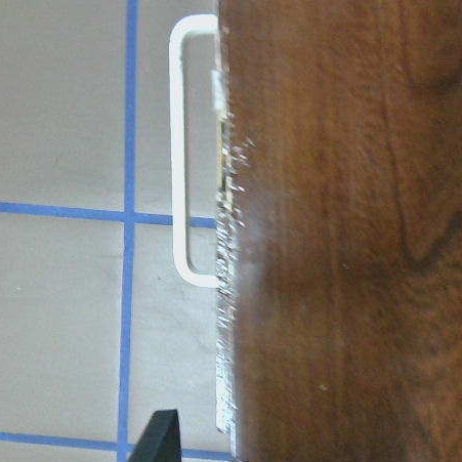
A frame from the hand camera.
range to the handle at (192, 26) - 11.5 inches
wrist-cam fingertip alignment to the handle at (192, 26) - left: 2.8 inches, up: 7.0 inches
